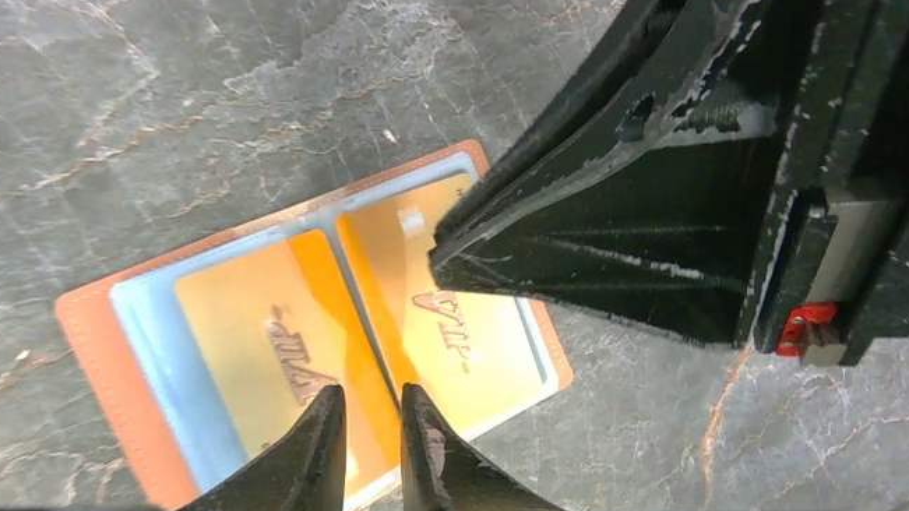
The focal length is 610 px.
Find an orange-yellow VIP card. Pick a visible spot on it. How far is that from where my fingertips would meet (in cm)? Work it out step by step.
Where the fingertips would meet: pixel (371, 401), depth ≈ 14.9 cm
Orange-yellow VIP card: pixel (454, 337), depth ≈ 21.3 cm
Ahead = object depth − fingertip depth = 21.3 − 14.9 = 6.4 cm
Right of the fingertips ≈ 2.8 cm
Down from the fingertips ≈ -1.5 cm
Straight-line distance = √(ahead² + right² + down²) = √(6.4² + 2.8² + (-1.5)²) = 7.1 cm
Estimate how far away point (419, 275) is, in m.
0.21
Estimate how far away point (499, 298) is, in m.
0.22
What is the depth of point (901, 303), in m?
0.11
